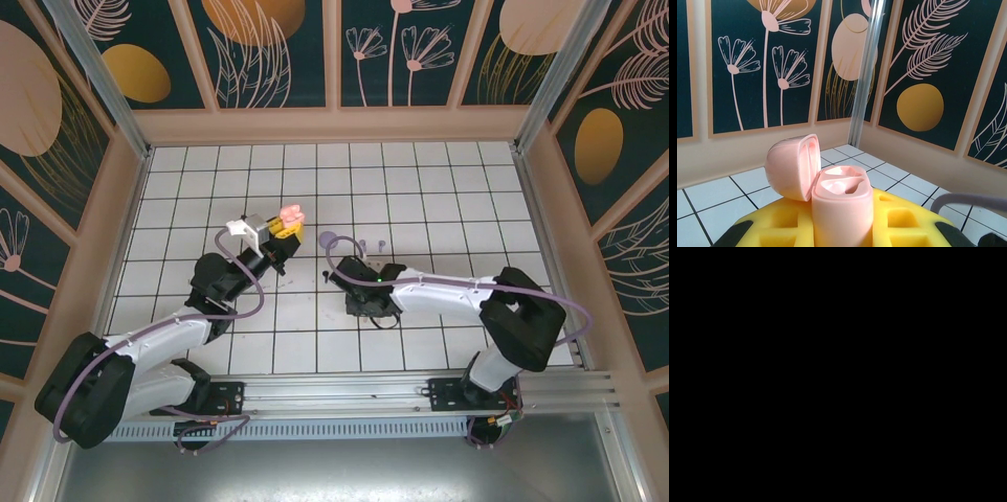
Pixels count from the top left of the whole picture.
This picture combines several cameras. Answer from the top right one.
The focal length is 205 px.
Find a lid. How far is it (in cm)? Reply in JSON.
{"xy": [793, 164], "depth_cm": 6.8}
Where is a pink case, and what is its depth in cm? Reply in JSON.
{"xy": [842, 203], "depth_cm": 6.1}
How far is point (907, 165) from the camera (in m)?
0.81
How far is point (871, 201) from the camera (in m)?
0.07
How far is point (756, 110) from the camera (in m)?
0.58
